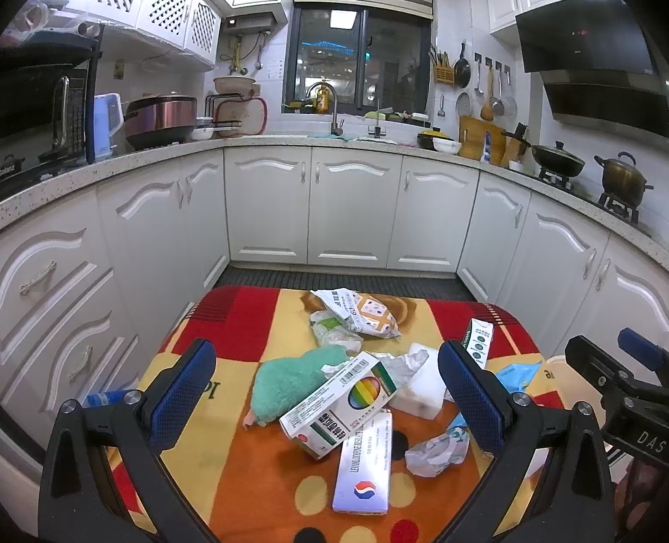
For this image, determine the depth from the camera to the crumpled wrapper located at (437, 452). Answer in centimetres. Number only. 17.9
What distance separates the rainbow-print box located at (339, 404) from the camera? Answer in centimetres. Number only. 20.5
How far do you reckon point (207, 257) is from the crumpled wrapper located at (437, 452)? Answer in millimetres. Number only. 1190
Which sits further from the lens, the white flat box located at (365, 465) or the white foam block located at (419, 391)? white foam block
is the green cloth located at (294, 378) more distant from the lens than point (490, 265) no
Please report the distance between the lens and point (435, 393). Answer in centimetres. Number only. 25.2
